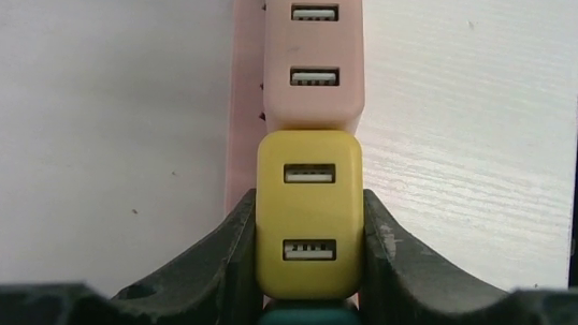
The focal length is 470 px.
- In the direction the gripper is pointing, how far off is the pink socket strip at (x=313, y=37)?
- About 16 mm
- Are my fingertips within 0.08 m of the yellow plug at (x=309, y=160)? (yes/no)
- Yes
